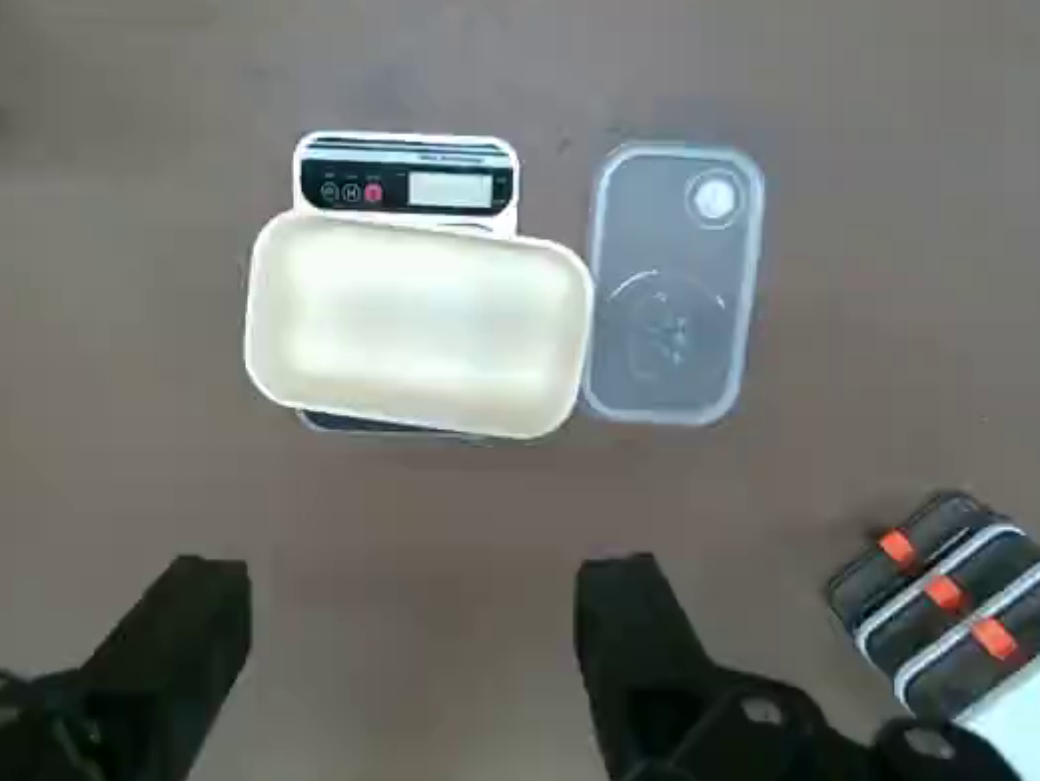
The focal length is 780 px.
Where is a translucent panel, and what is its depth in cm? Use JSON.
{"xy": [671, 310], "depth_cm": 53.5}
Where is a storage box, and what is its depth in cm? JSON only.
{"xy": [981, 630], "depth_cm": 45.2}
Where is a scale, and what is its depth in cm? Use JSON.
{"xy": [406, 180], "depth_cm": 50.7}
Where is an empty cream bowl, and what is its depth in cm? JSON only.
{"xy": [418, 330], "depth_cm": 51.1}
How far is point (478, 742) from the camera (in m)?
0.61
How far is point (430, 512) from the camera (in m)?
0.57
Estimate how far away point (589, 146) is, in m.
0.52
